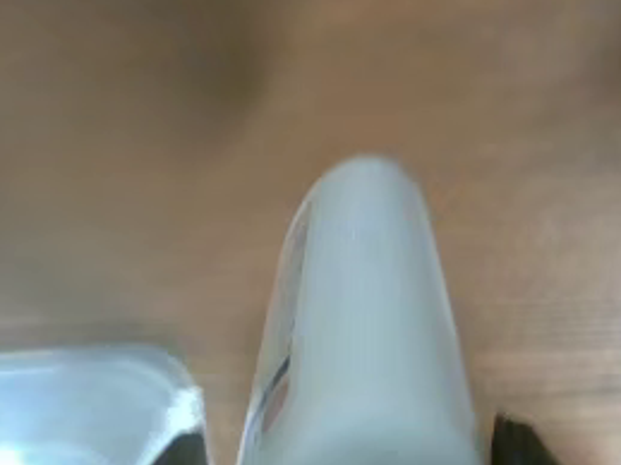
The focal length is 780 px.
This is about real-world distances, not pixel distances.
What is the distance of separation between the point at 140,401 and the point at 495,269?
5.17 inches

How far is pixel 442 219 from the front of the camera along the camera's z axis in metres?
0.23

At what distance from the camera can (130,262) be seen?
25.7 cm

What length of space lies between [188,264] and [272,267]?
0.091 feet

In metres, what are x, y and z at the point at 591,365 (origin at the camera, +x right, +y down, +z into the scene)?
(0.086, 0.041, 0.241)

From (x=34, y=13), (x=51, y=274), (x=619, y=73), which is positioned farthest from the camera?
(x=51, y=274)

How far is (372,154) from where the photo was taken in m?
0.23

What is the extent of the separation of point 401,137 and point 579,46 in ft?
0.18

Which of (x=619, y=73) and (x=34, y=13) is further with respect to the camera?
(x=34, y=13)

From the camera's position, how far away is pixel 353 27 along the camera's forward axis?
8.54 inches

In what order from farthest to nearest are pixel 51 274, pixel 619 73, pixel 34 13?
pixel 51 274 → pixel 34 13 → pixel 619 73

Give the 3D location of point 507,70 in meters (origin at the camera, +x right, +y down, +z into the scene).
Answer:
(0.055, -0.045, 0.214)

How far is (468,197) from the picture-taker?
22.9 centimetres

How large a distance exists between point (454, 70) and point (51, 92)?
0.405 feet

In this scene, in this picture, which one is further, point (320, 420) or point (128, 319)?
point (128, 319)

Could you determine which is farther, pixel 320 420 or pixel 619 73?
pixel 619 73

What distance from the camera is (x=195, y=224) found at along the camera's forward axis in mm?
248

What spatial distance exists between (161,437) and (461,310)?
0.12 m

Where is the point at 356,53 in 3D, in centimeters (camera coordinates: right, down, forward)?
(1.3, -5.1, 22.0)

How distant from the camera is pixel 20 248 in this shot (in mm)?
263

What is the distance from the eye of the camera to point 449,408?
0.292ft

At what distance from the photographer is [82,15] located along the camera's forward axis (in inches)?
9.04

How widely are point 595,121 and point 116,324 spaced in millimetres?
166
